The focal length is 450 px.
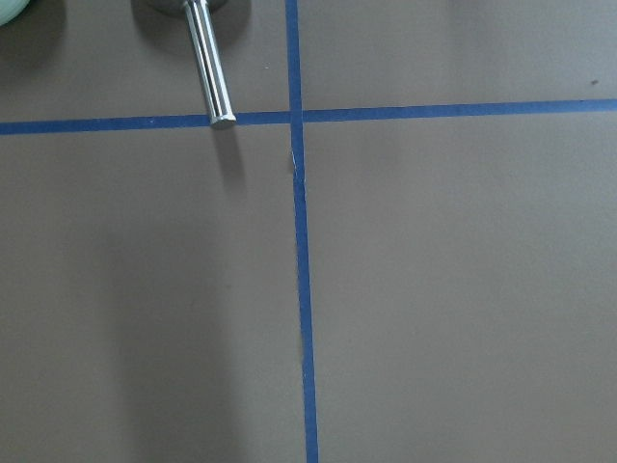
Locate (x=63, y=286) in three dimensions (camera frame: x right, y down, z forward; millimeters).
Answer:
(-200, 46, 362)

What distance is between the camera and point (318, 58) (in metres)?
0.37

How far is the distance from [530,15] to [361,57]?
151 mm

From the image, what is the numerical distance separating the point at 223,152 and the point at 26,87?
16.6cm

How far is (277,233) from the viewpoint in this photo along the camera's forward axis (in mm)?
370

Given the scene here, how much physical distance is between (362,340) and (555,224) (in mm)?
193

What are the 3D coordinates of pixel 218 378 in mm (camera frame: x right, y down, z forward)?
(-76, 123, 369)

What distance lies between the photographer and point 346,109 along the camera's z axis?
372 millimetres

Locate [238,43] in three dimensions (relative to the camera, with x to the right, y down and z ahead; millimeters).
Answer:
(-59, -154, 368)

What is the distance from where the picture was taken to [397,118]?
1.229ft

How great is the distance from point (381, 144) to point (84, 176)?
0.804 feet

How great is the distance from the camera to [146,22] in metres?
0.36

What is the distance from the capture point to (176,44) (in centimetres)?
36.5

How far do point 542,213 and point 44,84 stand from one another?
1.401 ft

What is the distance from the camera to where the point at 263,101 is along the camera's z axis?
1.211 ft

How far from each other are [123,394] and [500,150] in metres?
0.37

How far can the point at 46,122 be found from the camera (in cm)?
36.1

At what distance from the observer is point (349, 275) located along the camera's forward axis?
0.37m
